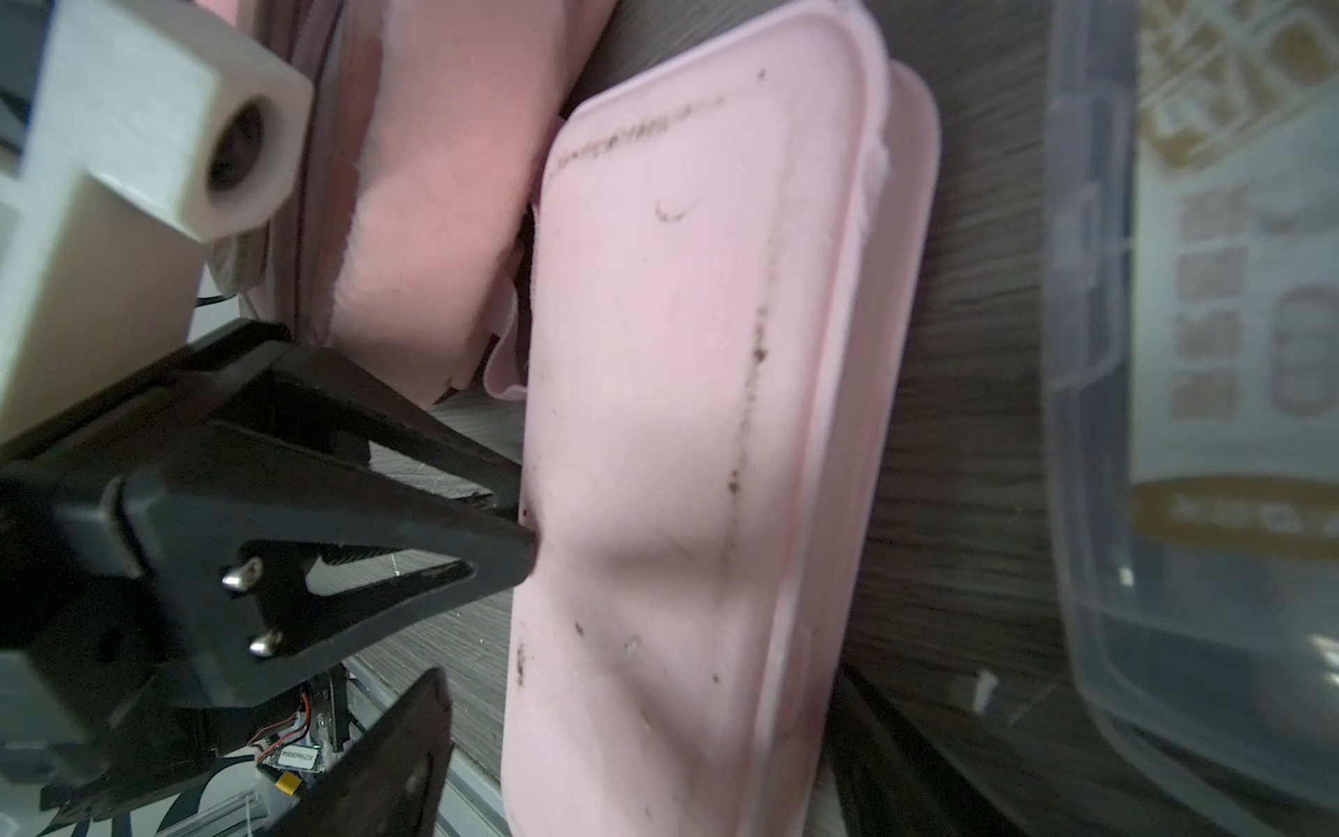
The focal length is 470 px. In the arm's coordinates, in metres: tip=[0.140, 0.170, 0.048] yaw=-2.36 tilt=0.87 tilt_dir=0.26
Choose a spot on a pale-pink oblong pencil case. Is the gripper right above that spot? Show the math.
Pale-pink oblong pencil case: pixel (741, 178)
Going straight down, the gripper lands at: (638, 688)
Offset right in the picture ~ 0.021 m
Offset up in the picture ~ 0.088 m
Picture right, in the arm's axes = (cos(yaw), sin(yaw)) = (cos(-2.36), sin(-2.36)) = (-0.710, -0.704)
Picture up, in the arm's axes = (-sin(yaw), cos(yaw)) = (0.704, -0.710)
Move = offset right * picture right + offset up * picture up = 0.021 * (-0.710, -0.704) + 0.088 * (0.704, -0.710) = (0.047, -0.077) m
New position = tip + move = (0.140, 0.170) + (0.047, -0.077) = (0.187, 0.093) m
Distance to move = sqrt(0.047**2 + (-0.077)**2) = 0.090 m
Lined up (within 0.02 m)? 0.090 >= 0.02, so no
